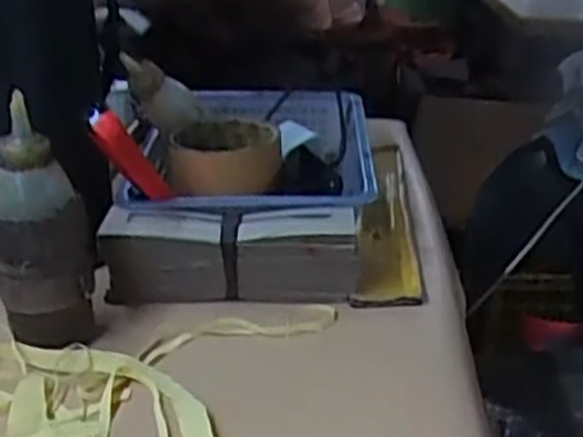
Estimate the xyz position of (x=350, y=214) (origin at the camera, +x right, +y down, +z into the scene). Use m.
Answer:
(0.038, -0.003, 0.522)

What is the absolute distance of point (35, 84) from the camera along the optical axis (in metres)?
0.548

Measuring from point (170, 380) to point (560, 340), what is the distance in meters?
0.544

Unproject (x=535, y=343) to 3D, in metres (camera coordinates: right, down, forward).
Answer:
(0.263, 0.135, 0.874)

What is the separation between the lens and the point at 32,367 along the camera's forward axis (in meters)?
0.470

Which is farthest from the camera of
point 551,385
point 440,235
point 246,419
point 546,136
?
point 546,136

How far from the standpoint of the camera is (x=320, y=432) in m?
0.430

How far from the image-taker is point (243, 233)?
50.7cm

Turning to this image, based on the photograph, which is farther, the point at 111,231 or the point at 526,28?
the point at 526,28

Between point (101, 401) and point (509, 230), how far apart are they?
726mm

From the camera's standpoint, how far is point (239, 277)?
0.520m

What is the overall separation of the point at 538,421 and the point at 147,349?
0.347m

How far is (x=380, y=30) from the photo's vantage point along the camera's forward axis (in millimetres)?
1965

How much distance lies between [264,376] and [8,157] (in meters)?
0.183

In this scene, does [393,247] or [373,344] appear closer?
[373,344]

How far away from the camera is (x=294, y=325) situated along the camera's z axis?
50.6 centimetres

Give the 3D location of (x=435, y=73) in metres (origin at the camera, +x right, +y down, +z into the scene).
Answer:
(0.283, -0.286, 1.601)

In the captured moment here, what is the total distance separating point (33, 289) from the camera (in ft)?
1.511

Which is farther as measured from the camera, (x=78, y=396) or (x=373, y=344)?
(x=373, y=344)

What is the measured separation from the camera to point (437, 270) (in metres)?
0.580

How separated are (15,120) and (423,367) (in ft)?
0.874

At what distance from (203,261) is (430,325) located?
5.76 inches

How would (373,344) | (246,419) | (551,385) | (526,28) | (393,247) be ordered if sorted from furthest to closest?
(526,28) > (551,385) > (393,247) > (373,344) > (246,419)
